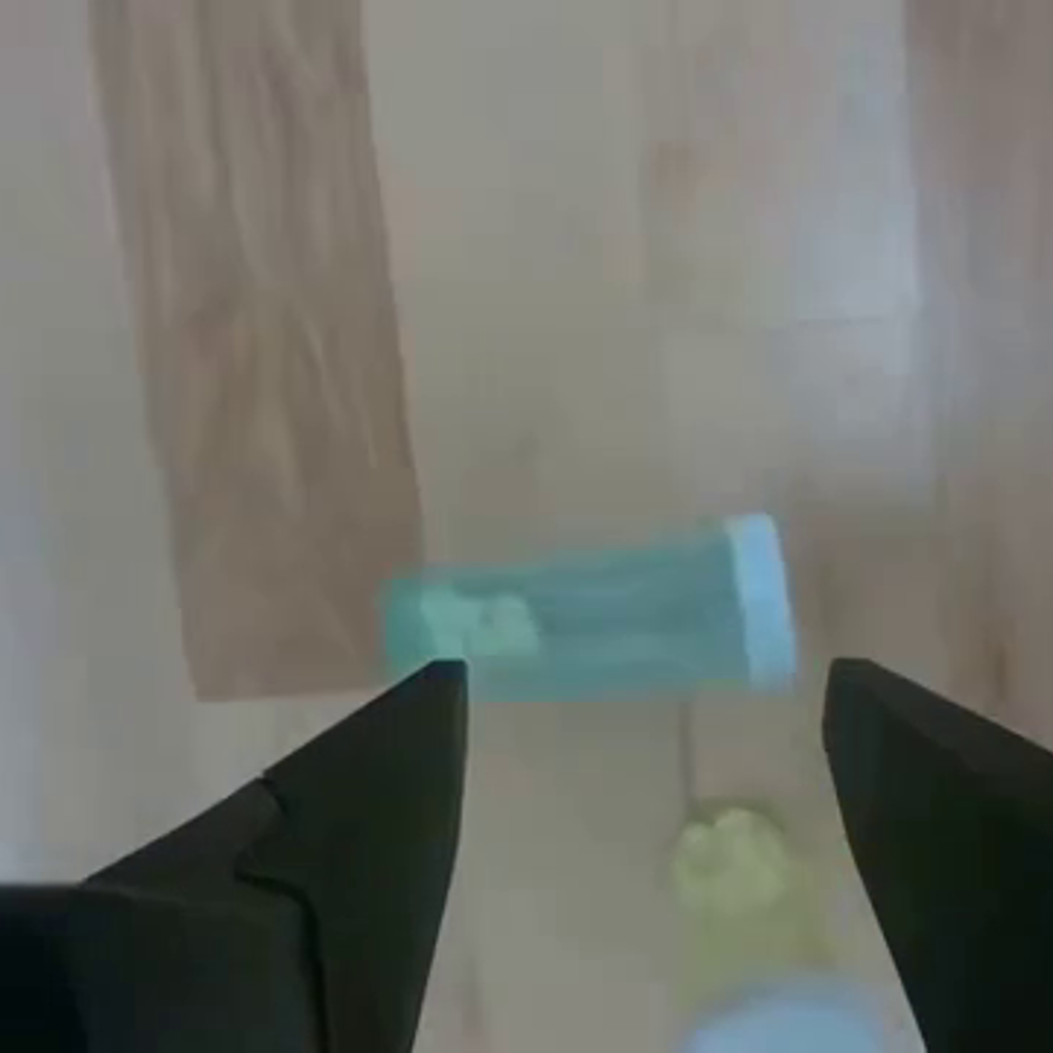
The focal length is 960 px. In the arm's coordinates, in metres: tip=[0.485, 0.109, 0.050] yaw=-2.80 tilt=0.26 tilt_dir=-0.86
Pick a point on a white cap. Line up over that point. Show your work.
White cap: pixel (761, 601)
Going straight down, the gripper lands at: (656, 600)
Gap right in the picture ≈ 0.018 m
Gap up in the picture ≈ 0.000 m
Picture right, in the arm's axes = (cos(yaw), sin(yaw)) = (cos(-2.80), sin(-2.80)) = (-0.942, -0.335)
Picture up, in the arm's axes = (-sin(yaw), cos(yaw)) = (0.335, -0.942)
Move = gap right × picture right + gap up × picture up = 0.018 × (-0.942, -0.335) + 0.000 × (0.335, -0.942) = (-0.017, -0.006) m
Goal = tip + move = (0.485, 0.109) + (-0.017, -0.006) = (0.468, 0.103) m
Distance to move = √((-0.017)² + (-0.006)²) = 0.018 m
Lined up before the move (within 0.02 m)? 0.018 < 0.02, so yes
